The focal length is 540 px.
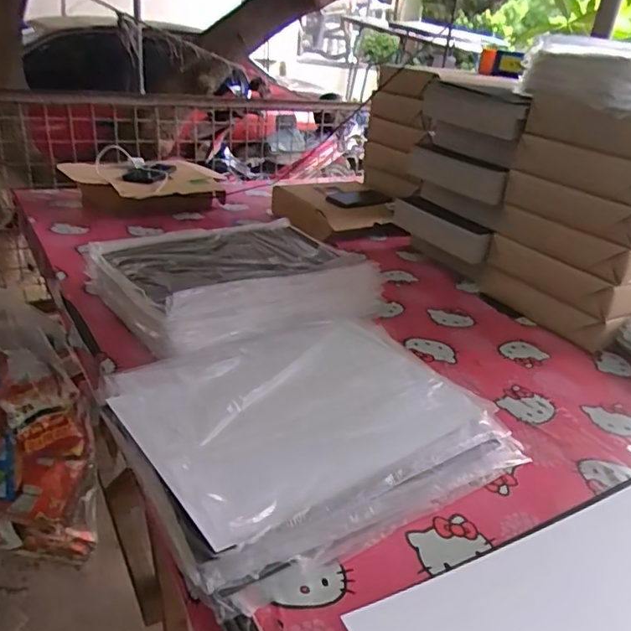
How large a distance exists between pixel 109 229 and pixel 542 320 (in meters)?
0.933

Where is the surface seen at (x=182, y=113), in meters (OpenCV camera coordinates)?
(-0.390, -0.591, 1.595)

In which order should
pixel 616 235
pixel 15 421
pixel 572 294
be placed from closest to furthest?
1. pixel 616 235
2. pixel 572 294
3. pixel 15 421

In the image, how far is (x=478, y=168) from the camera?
106.4 centimetres

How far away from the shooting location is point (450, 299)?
107.0cm

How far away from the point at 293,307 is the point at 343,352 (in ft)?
0.362

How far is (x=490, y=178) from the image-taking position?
41.27 inches

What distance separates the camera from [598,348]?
0.920 metres

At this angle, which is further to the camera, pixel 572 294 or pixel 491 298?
pixel 491 298

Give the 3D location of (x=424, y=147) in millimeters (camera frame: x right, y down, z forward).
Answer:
(254, -391, 1264)

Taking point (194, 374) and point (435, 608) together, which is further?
point (194, 374)

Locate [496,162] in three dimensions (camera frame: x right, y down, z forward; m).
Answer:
(0.343, -0.289, 1.024)

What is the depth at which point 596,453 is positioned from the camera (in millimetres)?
674

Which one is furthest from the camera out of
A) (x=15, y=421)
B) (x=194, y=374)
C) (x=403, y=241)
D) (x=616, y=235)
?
(x=403, y=241)

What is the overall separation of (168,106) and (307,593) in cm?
142.9

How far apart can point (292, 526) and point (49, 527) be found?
2.681 ft

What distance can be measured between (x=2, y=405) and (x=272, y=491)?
2.515ft

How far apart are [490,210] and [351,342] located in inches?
18.54

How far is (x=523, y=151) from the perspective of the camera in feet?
3.169

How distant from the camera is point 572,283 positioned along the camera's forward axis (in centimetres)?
92.9

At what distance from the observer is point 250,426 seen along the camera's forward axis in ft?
2.023

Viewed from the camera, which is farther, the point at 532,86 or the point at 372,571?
the point at 532,86

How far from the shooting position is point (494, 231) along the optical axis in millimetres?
1057
